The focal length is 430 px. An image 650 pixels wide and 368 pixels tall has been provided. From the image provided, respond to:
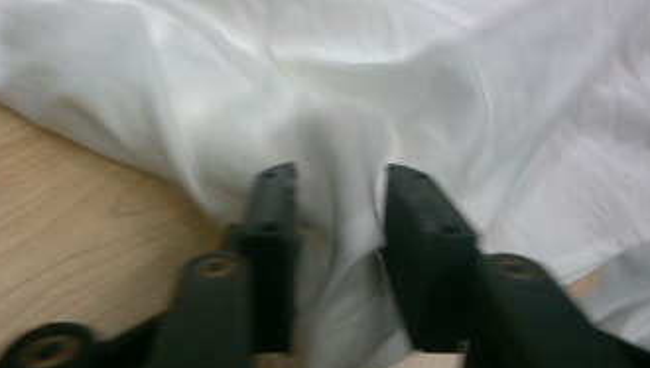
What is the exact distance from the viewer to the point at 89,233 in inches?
5.31

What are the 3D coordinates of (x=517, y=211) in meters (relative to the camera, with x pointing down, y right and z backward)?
(0.011, 0.075, -0.170)

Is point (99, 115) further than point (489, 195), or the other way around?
point (489, 195)

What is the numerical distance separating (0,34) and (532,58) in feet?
0.657

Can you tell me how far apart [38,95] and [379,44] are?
12.4 cm

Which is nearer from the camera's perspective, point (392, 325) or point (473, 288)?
point (473, 288)

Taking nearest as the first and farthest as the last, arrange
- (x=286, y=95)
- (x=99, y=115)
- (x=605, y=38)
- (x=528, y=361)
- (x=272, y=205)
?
1. (x=528, y=361)
2. (x=272, y=205)
3. (x=99, y=115)
4. (x=286, y=95)
5. (x=605, y=38)

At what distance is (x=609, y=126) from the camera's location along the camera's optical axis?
19.6 cm

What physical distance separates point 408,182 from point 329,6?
106 millimetres

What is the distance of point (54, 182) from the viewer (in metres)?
0.140

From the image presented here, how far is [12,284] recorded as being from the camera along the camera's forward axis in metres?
0.122

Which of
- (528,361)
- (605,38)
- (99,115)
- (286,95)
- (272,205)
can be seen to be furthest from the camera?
(605,38)

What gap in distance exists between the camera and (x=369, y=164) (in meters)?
0.108

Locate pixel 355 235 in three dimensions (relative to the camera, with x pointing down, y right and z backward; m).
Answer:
(0.012, 0.007, -0.097)

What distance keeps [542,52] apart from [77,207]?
19.5cm

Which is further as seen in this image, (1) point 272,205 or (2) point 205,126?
(2) point 205,126

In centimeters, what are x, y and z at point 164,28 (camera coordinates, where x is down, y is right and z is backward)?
(-5.6, -5.8, -15.0)

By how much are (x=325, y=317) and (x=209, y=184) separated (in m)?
0.053

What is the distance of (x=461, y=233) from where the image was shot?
0.077 metres

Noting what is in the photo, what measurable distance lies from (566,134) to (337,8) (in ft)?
0.366

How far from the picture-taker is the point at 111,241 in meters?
0.135

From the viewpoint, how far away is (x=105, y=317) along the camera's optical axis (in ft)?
0.410

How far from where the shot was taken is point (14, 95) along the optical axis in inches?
5.09
